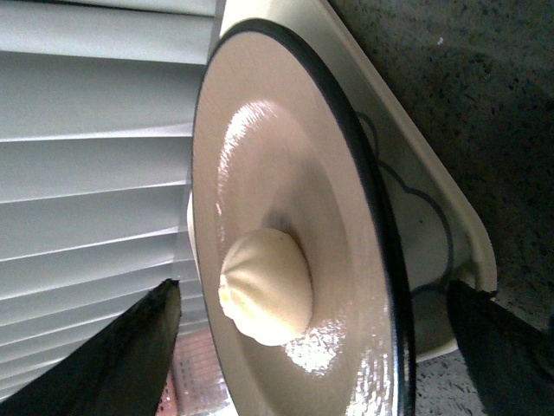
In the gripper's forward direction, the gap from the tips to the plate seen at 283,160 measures 8.6 cm.
